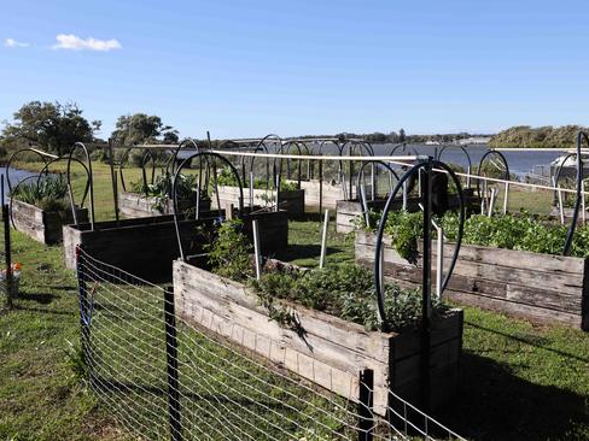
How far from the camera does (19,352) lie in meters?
4.85

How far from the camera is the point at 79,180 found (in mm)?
24320

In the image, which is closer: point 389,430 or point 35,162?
point 389,430

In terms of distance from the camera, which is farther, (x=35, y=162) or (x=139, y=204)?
(x=35, y=162)

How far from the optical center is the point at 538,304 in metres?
5.44

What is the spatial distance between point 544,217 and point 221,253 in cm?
600

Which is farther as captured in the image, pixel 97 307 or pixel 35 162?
pixel 35 162

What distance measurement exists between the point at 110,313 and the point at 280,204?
686cm

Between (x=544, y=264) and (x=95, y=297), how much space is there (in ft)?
16.4

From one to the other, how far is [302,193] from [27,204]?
6.31 meters

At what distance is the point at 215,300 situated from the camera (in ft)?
16.6

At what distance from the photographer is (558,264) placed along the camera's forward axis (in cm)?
527

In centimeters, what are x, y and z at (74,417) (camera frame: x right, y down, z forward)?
(-156, 140, 373)

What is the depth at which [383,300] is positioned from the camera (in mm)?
3521

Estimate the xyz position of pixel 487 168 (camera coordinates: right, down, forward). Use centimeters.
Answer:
(790, -216, 2228)

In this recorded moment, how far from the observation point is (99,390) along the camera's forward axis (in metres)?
4.07

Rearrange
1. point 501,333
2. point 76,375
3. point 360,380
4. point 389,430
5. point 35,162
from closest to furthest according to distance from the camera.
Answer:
point 360,380, point 389,430, point 76,375, point 501,333, point 35,162

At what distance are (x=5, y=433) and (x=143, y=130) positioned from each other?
154ft

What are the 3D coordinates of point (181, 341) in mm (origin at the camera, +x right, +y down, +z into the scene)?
(-1034, 1110, 4850)

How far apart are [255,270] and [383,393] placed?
2419 mm

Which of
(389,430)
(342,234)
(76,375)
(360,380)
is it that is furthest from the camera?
(342,234)

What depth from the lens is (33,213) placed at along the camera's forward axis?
10386 millimetres

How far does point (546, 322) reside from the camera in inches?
212
